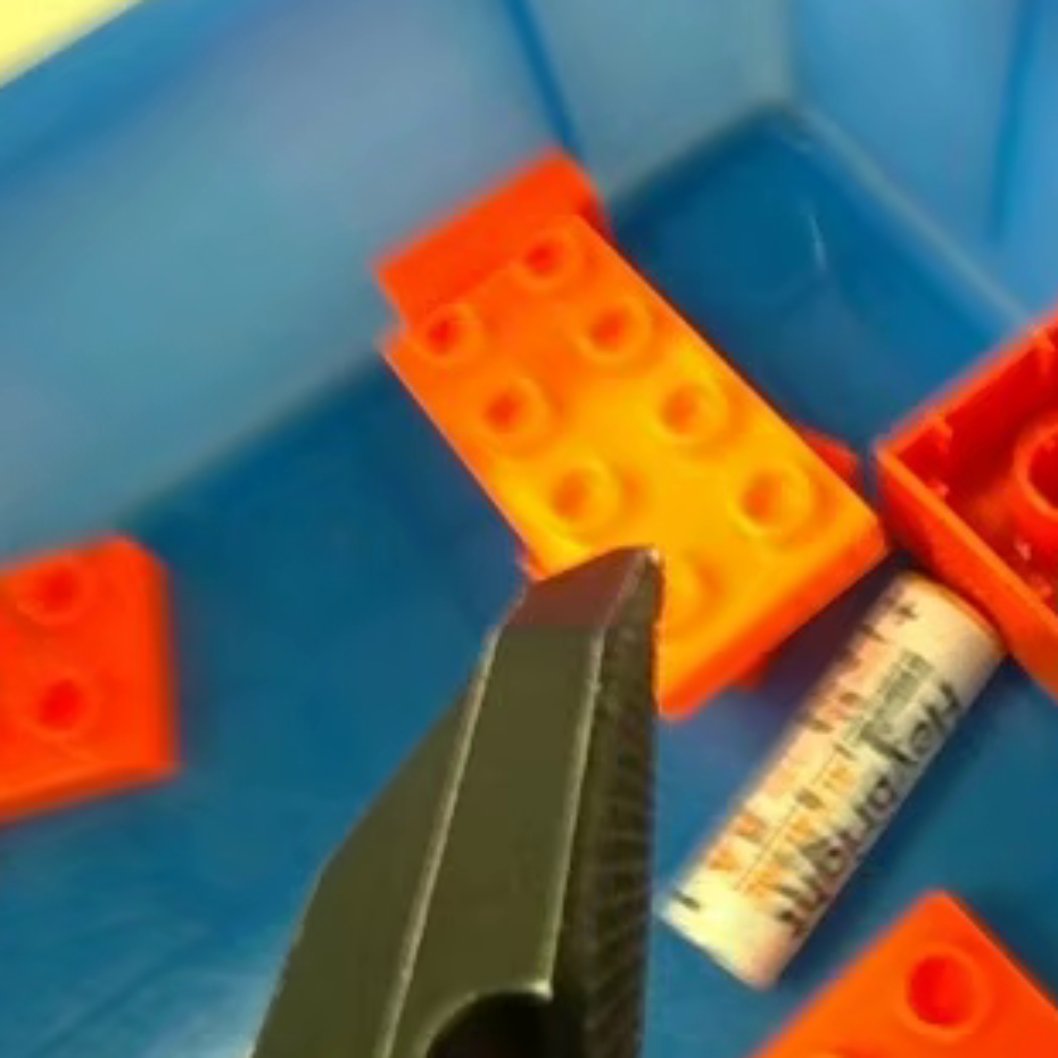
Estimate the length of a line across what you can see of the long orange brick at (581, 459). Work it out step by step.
True size ≈ 3.2 cm
Edges: (513, 525), (706, 341)
Apparent size = √((706 − 513)² + (525 − 341)²) = 267 px
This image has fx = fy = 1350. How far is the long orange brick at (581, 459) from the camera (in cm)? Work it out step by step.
Depth = focal length × true size / apparent size = 1350 × 3.2 / 267 = 16.2 cm
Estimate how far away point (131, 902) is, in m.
0.164
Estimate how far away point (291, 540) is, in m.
0.183
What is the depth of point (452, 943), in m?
0.062
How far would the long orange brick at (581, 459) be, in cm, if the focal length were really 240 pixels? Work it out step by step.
Depth = focal length × true size / apparent size = 240 × 3.2 / 267 = 2.9 cm
